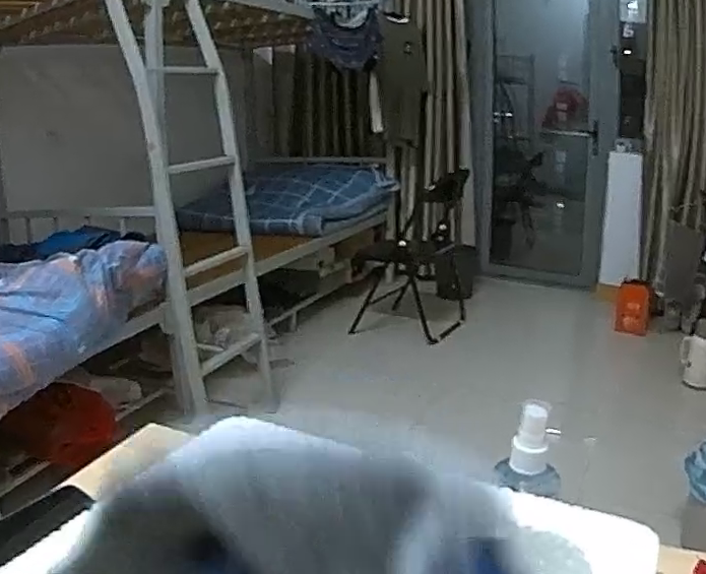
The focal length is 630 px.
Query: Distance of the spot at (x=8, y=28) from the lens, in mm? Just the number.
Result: 1829
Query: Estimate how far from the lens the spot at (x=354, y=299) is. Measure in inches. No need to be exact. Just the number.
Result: 130
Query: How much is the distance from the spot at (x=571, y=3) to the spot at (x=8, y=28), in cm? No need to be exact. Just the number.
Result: 281
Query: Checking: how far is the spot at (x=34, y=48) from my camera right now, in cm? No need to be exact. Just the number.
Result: 229
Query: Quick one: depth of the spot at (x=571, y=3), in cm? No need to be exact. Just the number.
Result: 313
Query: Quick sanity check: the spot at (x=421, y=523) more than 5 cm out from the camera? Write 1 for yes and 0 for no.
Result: 1
